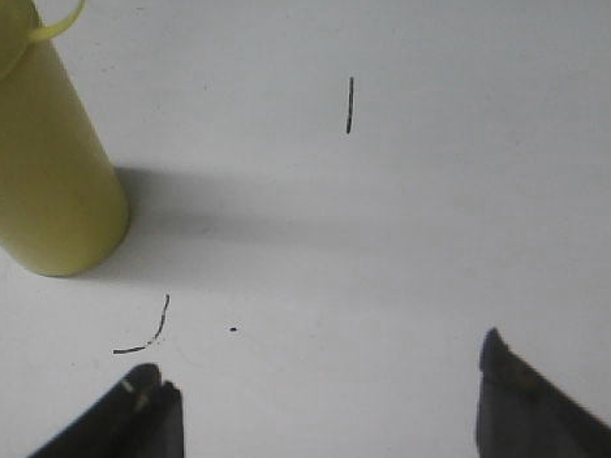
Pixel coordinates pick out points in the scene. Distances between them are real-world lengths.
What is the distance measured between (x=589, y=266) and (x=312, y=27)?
21.0 cm

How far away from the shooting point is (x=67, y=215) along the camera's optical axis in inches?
10.73

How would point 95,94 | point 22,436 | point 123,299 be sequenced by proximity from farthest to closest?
point 95,94, point 123,299, point 22,436

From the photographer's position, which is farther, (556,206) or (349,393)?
(556,206)

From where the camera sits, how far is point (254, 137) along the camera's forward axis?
359mm

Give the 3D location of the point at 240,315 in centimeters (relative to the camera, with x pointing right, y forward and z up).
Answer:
(-3.2, 31.7, -4.3)

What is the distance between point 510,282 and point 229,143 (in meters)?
0.167

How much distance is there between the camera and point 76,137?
0.812ft

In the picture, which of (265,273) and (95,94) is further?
(95,94)

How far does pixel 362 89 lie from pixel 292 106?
0.043 meters

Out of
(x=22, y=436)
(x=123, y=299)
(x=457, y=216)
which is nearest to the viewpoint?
(x=22, y=436)

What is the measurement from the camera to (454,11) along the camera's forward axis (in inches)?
15.80

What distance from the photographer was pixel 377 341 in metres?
0.314

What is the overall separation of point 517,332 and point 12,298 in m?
0.249

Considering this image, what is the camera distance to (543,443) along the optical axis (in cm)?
8.6

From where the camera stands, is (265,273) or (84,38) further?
(84,38)

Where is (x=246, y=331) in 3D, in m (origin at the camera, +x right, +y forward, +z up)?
(-0.029, 0.314, -0.050)

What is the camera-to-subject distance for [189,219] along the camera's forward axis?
33.7cm

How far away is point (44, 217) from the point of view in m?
0.265

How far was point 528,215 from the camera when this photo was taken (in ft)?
1.134

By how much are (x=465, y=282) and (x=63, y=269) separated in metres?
0.200

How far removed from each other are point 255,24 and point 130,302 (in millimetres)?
186

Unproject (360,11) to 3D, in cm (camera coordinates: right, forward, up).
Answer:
(3.4, 39.9, 13.5)
